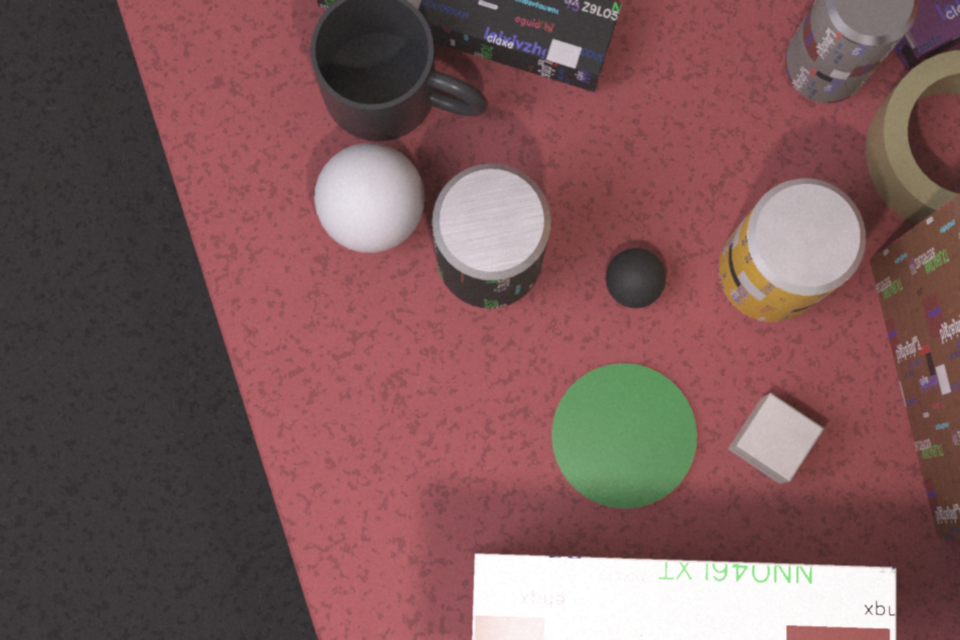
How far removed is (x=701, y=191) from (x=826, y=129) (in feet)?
0.29

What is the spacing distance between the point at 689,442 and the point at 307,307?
0.25 metres

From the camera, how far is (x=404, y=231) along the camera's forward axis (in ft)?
3.39

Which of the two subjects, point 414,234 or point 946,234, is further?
point 414,234

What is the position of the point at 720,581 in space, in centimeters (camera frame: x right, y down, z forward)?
(10.7, 11.6, 76.7)

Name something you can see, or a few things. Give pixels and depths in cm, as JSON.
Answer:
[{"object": "block", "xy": [775, 438], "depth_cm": 102.5}, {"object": "ball", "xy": [369, 197], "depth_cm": 101.4}]

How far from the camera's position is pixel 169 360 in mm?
1758

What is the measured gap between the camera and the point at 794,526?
3.463ft

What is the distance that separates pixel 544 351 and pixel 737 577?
1.068 feet

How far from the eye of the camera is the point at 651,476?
105.5 centimetres

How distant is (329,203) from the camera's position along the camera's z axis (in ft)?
3.36

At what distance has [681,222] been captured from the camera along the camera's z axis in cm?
108.0

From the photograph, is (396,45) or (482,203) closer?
(482,203)

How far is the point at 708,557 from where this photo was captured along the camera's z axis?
1.05 meters

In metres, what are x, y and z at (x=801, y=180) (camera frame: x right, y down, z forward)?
(0.180, -0.078, 0.962)

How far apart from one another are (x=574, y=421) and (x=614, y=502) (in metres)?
0.06

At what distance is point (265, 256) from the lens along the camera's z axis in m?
1.08
